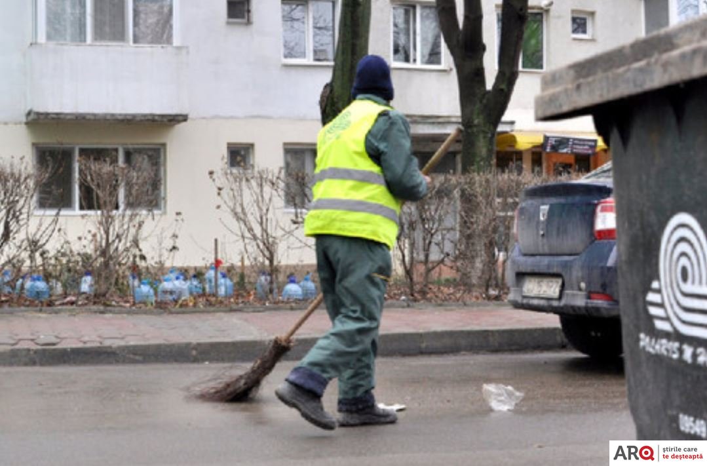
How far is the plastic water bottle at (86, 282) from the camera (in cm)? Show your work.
Edge pixels: (87, 271), (86, 294)
Actual size ≈ 23.2 cm
Size in pixels = √((87 - 86)² + (294 - 271)²) = 23 px
Focal length ≈ 1230 px
Distance = focal length × actual size / size in pixels = 1230 × 23.2 / 23 = 1240.7 cm
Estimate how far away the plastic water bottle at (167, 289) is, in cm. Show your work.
Edge pixels: (167, 274), (167, 301)
Actual size ≈ 27.8 cm
Size in pixels = 301 - 274 = 27 px
Distance = focal length × actual size / size in pixels = 1230 × 27.8 / 27 = 1266.4 cm
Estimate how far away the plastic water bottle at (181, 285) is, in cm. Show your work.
Edge pixels: (179, 272), (183, 299)
Actual size ≈ 28.2 cm
Size in pixels = √((183 - 179)² + (299 - 272)²) = 27 px
Distance = focal length × actual size / size in pixels = 1230 × 28.2 / 27 = 1284.7 cm
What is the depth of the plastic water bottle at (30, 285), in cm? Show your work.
Edge pixels: (31, 275), (31, 299)
Actual size ≈ 23.6 cm
Size in pixels = 299 - 275 = 24 px
Distance = focal length × actual size / size in pixels = 1230 × 23.6 / 24 = 1209.5 cm
